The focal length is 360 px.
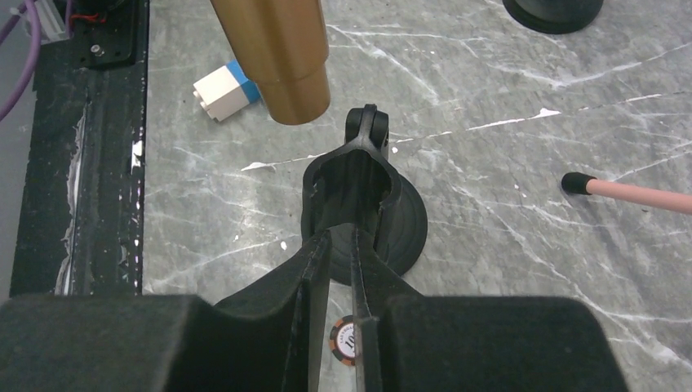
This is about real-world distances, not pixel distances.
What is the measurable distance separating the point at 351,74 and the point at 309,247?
30.7 centimetres

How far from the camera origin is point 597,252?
1.029 feet

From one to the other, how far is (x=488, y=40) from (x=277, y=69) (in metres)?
0.363

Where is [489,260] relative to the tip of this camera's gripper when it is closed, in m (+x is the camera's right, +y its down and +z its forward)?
(0.128, 0.041, 0.166)

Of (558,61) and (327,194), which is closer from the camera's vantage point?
(327,194)

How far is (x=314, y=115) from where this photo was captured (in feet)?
0.417

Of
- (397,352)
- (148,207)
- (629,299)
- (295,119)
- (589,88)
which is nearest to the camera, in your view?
(397,352)

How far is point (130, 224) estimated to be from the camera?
341 millimetres

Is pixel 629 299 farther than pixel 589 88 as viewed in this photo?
No

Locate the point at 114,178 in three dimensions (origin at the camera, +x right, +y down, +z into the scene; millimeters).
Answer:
(-242, -16, 357)

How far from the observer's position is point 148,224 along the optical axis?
34.1 centimetres

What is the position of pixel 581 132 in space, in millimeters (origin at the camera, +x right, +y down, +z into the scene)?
(230, -62, 353)

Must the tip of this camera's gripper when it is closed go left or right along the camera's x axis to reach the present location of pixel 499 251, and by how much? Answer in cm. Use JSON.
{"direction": "right", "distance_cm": 13.8}

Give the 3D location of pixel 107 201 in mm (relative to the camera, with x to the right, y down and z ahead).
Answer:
(-244, 7, 349)

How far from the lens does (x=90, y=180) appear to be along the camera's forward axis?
356mm

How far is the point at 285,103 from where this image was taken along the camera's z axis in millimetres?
120

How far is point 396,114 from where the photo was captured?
1.210 ft

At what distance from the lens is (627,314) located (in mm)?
296

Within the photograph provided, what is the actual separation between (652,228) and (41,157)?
0.603m

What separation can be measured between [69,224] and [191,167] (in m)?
0.126

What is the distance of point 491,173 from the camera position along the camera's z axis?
1.125 feet

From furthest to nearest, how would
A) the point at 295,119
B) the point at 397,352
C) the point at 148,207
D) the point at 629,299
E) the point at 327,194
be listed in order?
the point at 148,207
the point at 629,299
the point at 327,194
the point at 295,119
the point at 397,352

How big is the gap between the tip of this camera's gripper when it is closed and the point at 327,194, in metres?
0.020

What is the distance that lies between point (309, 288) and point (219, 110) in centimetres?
31.9

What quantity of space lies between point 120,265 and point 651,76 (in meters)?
0.568

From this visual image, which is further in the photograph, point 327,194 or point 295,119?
point 327,194

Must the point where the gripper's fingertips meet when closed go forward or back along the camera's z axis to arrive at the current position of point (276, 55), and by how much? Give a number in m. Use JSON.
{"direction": "back", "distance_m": 0.045}
